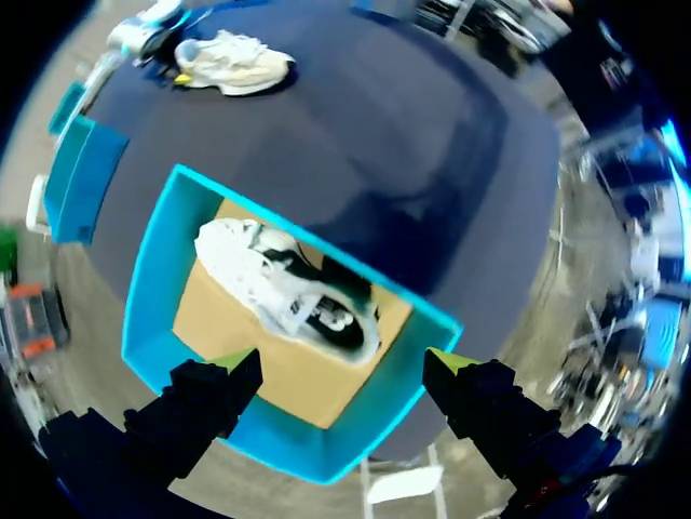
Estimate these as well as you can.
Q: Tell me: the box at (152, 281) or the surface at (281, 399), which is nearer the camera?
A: the box at (152, 281)
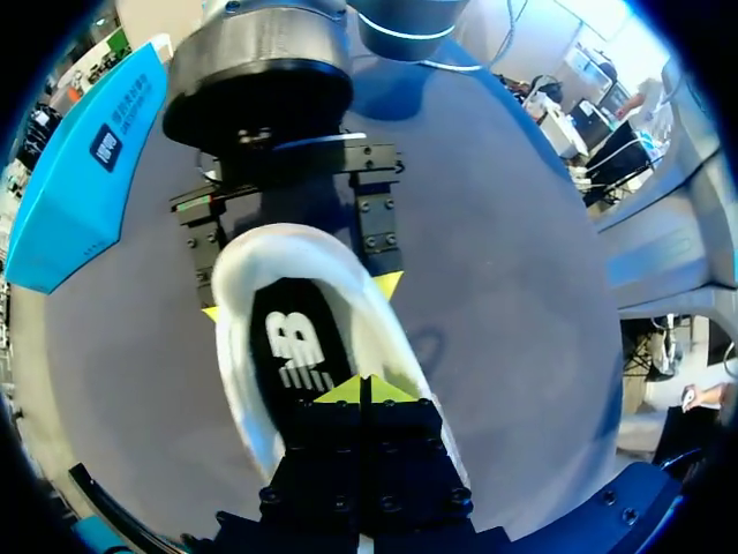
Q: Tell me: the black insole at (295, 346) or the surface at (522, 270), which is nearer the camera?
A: the black insole at (295, 346)
